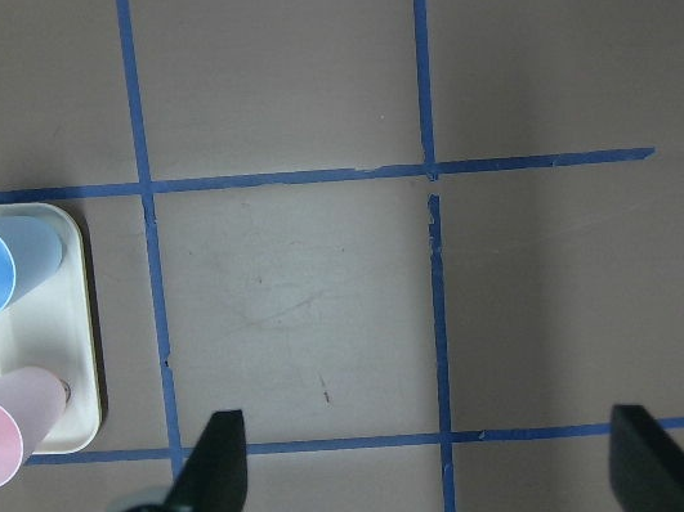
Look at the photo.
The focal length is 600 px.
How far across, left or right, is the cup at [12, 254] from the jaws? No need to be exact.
left by 28 cm

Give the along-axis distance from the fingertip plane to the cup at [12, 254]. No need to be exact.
27 cm

